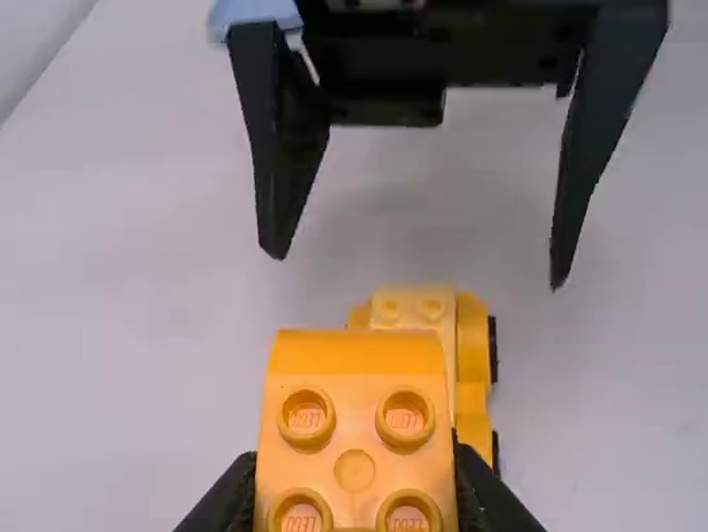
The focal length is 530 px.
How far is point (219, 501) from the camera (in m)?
0.072
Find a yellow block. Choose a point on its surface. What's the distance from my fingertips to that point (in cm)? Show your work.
Where the fingertips would meet: pixel (355, 477), depth ≈ 9.5 cm
Yellow block: pixel (355, 504), depth ≈ 7.9 cm
Ahead = object depth - fingertip depth = 7.9 - 9.5 = -1.6 cm
Right of the fingertips ≈ 0.0 cm
Down from the fingertips ≈ -0.2 cm
Distance = √(ahead² + right² + down²) = √((-1.6)² + 0.0² + (-0.2)²) = 1.6 cm
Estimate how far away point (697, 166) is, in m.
0.261
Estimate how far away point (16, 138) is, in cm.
44.9
